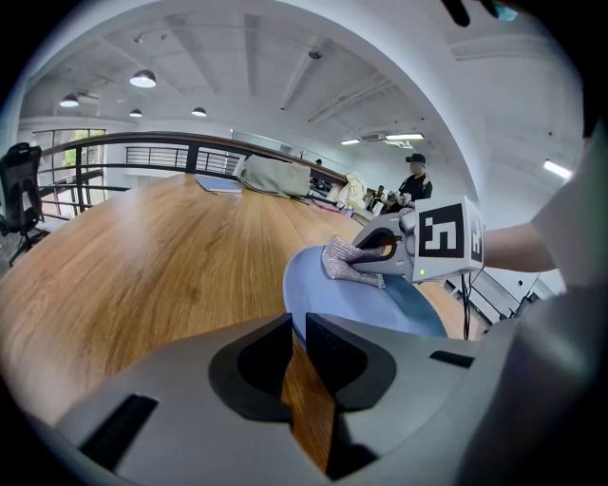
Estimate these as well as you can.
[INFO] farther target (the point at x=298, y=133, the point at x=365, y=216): point at x=298, y=133
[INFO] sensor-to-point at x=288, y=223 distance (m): 0.39
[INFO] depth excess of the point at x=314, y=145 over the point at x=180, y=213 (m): 4.56
